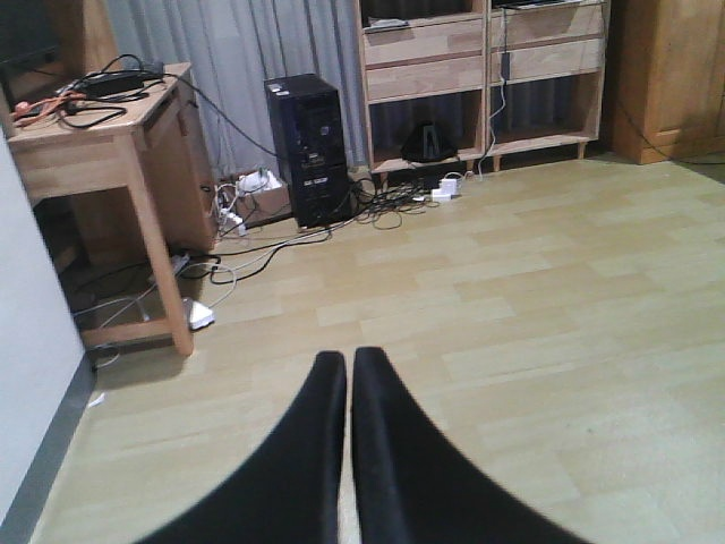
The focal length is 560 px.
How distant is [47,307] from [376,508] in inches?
62.45

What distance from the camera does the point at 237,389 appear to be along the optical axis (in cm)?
156.9

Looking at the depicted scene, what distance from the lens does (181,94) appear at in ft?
7.297

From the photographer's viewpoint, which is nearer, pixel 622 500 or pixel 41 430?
pixel 622 500

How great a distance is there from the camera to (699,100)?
2.672 metres

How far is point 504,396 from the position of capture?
4.667 feet

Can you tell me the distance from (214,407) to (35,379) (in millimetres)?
434

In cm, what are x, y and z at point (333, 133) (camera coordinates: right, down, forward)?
(-6.4, -48.4, 237.8)

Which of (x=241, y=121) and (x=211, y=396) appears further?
(x=241, y=121)

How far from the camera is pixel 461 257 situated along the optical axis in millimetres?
2114

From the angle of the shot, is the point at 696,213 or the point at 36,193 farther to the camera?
the point at 696,213

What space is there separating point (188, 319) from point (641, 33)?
234.6cm

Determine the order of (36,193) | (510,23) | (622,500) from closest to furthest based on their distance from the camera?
1. (622,500)
2. (36,193)
3. (510,23)

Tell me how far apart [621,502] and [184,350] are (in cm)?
123.1

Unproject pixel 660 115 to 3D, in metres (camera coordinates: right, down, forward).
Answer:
(1.476, -0.625, 2.675)

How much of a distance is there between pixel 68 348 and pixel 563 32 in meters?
2.417

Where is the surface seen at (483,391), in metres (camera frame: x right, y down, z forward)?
(0.345, 0.371, 1.445)

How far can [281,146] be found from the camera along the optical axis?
2496 millimetres

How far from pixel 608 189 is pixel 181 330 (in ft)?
6.359

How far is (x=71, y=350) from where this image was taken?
1.551m

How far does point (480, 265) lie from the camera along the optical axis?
204.2cm

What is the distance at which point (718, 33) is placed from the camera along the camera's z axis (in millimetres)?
2545

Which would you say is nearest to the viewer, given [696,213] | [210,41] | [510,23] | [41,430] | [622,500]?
[622,500]
